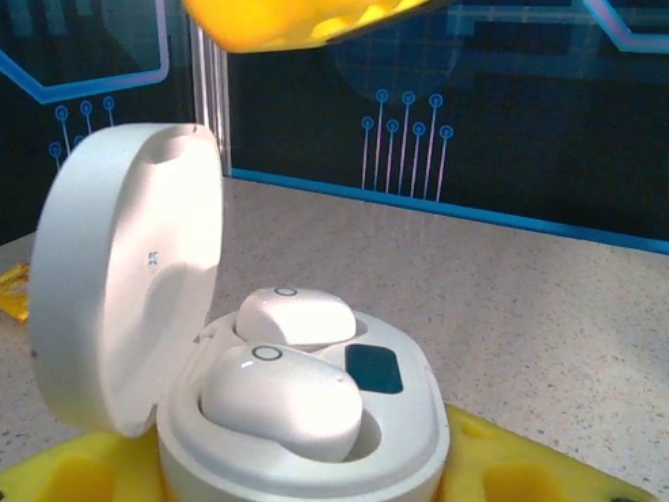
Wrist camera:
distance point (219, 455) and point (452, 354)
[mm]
369 millimetres.
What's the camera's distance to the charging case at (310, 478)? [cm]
5.7 centimetres.
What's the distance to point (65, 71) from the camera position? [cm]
58.7 centimetres.
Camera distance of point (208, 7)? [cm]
10.0 centimetres.
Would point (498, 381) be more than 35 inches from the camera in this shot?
No.
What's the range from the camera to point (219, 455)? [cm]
6.0 centimetres.
